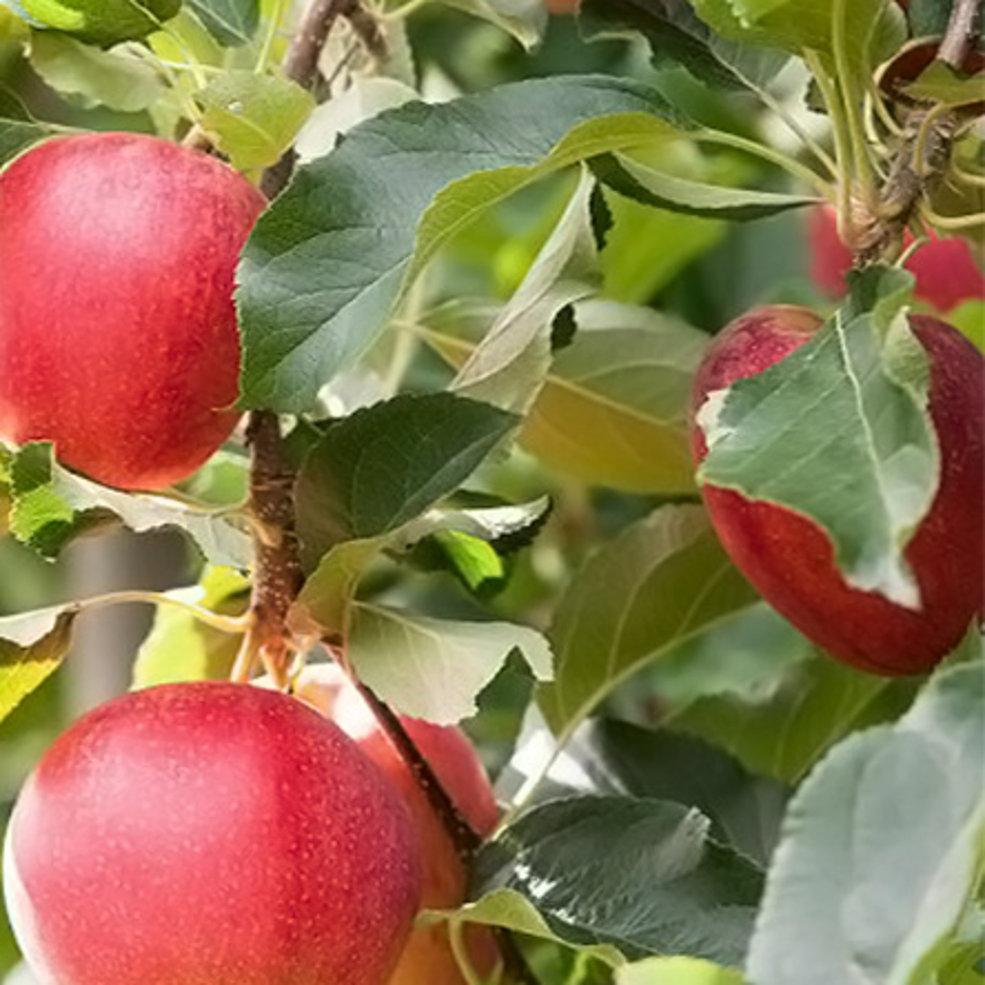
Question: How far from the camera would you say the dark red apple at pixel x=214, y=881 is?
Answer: 663 millimeters

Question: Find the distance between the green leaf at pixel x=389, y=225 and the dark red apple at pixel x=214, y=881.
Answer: 126 millimeters

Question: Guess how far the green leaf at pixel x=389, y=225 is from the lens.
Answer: 672 millimeters

